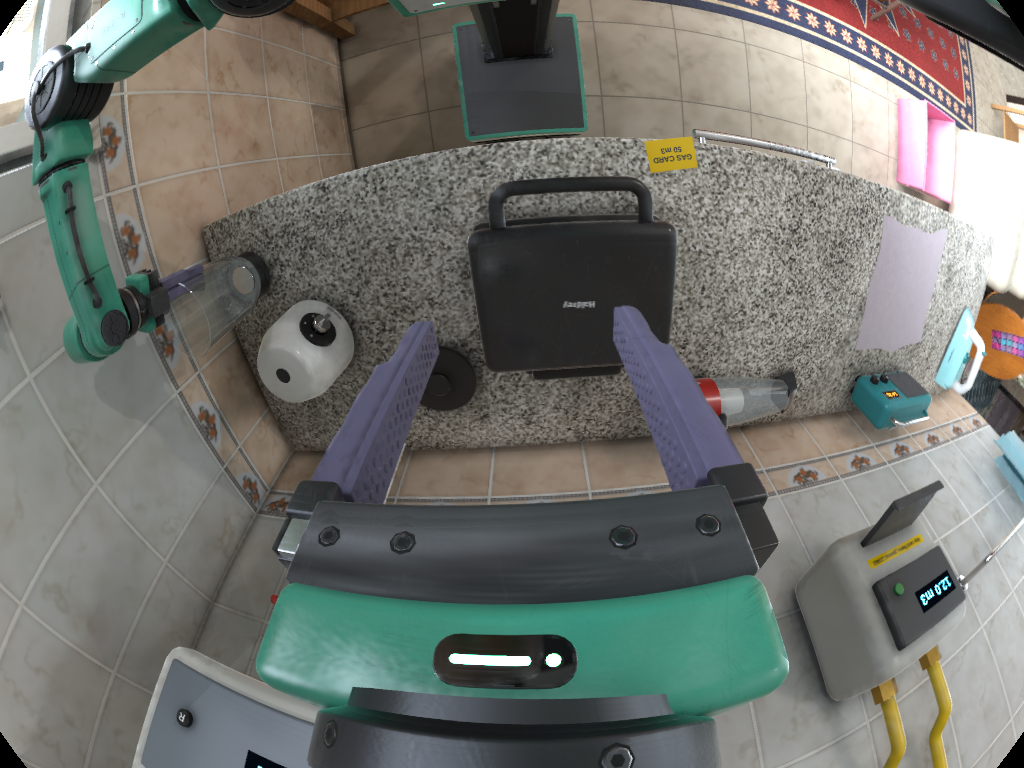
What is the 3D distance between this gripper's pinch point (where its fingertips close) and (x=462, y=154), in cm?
48.1

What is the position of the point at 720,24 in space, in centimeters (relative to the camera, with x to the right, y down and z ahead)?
(84.1, -145.0, 82.4)

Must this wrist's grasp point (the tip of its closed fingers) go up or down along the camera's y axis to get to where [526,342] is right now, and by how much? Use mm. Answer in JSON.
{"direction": "up", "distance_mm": 37}

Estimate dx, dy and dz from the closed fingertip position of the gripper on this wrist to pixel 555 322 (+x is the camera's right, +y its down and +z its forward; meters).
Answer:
(0.058, -0.064, 0.367)

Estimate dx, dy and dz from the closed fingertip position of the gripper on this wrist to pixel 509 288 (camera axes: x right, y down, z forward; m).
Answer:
(-0.009, -0.108, 0.340)

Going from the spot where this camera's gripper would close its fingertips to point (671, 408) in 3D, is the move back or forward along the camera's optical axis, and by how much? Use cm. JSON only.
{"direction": "back", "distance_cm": 7.0}

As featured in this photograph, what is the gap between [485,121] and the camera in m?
0.98

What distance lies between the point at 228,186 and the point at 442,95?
89.4 centimetres

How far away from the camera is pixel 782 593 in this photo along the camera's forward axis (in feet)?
1.45

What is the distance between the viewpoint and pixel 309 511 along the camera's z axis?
0.241 ft

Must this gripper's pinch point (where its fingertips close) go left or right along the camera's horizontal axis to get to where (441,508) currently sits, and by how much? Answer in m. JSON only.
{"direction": "left", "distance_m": 0.018}

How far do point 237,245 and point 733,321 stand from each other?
1.00 meters

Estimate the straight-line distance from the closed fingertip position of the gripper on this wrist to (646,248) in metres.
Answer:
0.38

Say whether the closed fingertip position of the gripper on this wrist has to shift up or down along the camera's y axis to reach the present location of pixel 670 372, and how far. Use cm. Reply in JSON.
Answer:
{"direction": "down", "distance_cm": 2.1}

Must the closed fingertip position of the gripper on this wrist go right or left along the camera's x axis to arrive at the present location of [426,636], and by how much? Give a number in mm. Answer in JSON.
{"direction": "left", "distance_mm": 17}

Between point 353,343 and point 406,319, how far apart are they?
0.12m

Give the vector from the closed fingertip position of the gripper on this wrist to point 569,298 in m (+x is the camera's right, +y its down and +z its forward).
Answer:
(0.076, -0.096, 0.345)

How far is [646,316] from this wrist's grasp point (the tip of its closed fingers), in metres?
0.41

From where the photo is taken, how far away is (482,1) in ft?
0.76

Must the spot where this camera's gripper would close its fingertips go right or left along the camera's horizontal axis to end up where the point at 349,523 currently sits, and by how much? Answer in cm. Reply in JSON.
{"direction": "left", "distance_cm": 3.6}
